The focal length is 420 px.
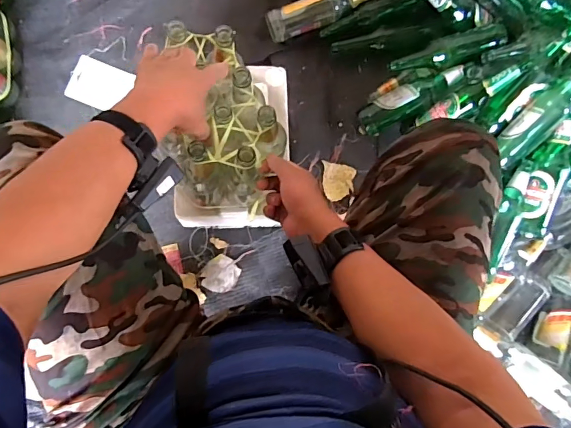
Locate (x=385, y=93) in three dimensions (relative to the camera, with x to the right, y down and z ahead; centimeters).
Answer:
(22.2, -27.1, 94.4)

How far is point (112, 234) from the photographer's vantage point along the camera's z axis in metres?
0.424

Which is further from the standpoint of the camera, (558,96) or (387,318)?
(558,96)

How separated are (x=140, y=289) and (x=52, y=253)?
124 millimetres

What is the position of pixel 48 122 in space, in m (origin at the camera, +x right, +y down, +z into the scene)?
(-0.544, -0.210, 0.935)

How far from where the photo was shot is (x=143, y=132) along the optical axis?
0.421m

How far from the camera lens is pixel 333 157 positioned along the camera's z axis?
979 mm

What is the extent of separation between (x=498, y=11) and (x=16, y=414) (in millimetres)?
1119

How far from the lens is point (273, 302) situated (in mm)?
505

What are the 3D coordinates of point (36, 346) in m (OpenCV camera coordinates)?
(-0.245, 0.131, 0.401)

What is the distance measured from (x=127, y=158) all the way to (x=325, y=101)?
26.32 inches

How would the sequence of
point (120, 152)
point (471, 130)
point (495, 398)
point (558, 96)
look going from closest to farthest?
point (495, 398), point (120, 152), point (471, 130), point (558, 96)

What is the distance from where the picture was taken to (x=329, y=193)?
37.50 inches

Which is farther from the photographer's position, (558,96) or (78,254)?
(558,96)

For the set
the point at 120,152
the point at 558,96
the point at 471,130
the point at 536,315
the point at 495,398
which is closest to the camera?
the point at 495,398

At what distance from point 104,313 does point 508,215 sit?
0.804 meters

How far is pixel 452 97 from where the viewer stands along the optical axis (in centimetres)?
89.3

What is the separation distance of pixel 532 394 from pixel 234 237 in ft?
2.282

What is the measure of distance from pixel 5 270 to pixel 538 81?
94.9cm

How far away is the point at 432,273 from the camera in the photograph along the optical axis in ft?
1.603

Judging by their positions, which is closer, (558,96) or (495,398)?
(495,398)

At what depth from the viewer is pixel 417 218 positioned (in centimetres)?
50.3

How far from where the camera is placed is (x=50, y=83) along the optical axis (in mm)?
928
